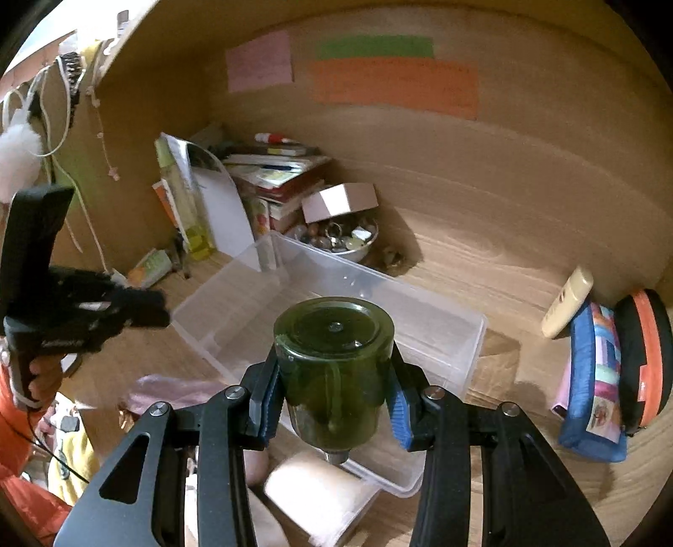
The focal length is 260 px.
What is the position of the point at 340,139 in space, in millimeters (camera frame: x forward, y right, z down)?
(311, 10, -186)

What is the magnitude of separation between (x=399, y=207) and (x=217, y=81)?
396 mm

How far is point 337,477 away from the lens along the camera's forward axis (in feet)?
0.460

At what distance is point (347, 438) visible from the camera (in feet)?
0.287

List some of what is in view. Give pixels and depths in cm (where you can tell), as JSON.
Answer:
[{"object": "yellow-green bottle", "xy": [189, 211], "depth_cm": 35.6}, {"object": "dark green jar", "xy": [335, 362], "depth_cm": 7.7}, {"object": "clear plastic bin", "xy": [446, 333]}]

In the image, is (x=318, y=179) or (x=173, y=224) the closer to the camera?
(x=318, y=179)

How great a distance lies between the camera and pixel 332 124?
0.990ft

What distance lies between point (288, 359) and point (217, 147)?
17.28 inches

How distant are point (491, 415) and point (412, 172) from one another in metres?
0.287

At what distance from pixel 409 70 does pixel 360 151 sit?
12.9 cm

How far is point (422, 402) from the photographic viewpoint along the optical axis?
0.240ft

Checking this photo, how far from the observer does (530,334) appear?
0.253 meters

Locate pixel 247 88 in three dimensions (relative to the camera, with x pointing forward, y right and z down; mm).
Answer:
(320, -137, -308)

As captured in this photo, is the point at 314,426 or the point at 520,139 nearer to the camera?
the point at 314,426

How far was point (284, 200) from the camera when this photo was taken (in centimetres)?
30.3

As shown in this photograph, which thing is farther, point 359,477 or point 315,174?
point 315,174

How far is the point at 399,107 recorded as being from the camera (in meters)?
0.240

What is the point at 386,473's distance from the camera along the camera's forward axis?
171 millimetres
